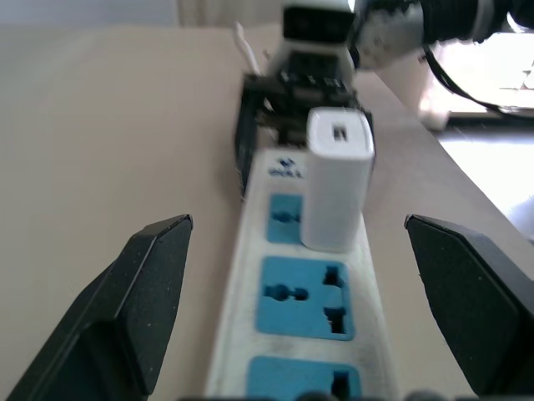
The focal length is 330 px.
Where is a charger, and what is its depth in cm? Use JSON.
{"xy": [338, 180], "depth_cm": 11.7}
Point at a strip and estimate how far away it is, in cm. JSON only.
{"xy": [295, 317], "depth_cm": 10.6}
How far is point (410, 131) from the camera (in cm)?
30.0
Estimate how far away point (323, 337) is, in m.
0.100
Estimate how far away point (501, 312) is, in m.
0.063
